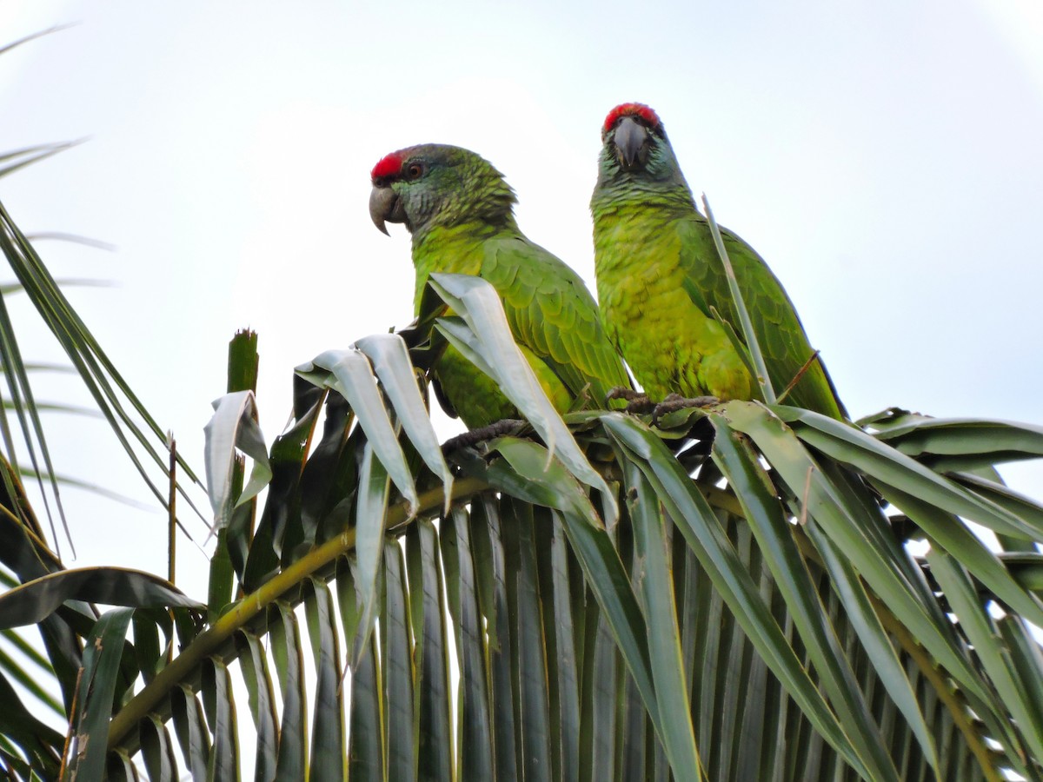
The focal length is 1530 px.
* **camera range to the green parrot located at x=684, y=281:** 94 cm.
